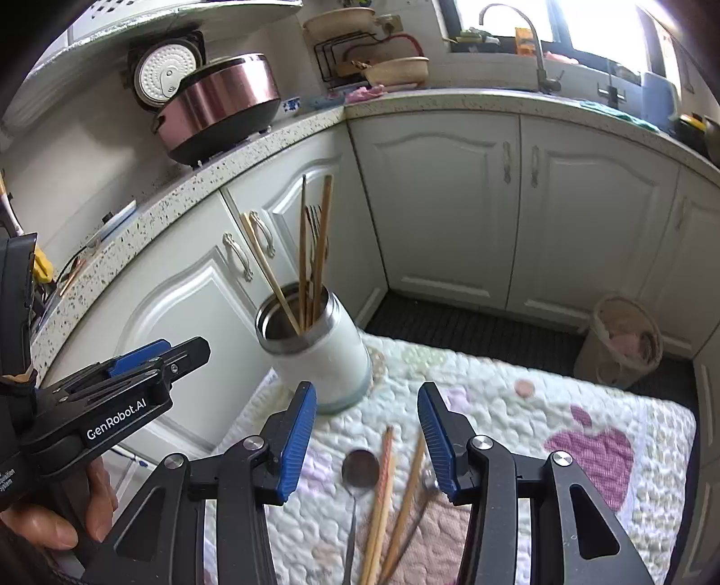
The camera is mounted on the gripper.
Which is closer to the camera if you compare point <404, 278> and point <422, 373>?
point <422, 373>
Give the 3D distance separating point <521, 275> and point <422, 373>. Give it in centimeters. A rough figure will do. Don't use digits.
sixty-four centimetres
Estimate depth: point <249, 422>. Give it in centimeters. A rough figure will do. Don't use digits.
thirty-two centimetres
Give me the depth of point <535, 279>. Give it in centimeters. A rough figure will do. Don't use digits.
seventy-four centimetres
how far apart point <535, 279> and point <249, 422>
Give it in centimeters. A rough figure will do. Don't use digits.
eighty-four centimetres
Any idea how far point <218, 203> is from point <305, 280>, in centimeters? A rough figure will do. Don't use digits.
twenty-eight centimetres
Looking at this photo, what's the depth of point <218, 203>, in centimeters? A rough figure will do. Don't use digits.
forty centimetres
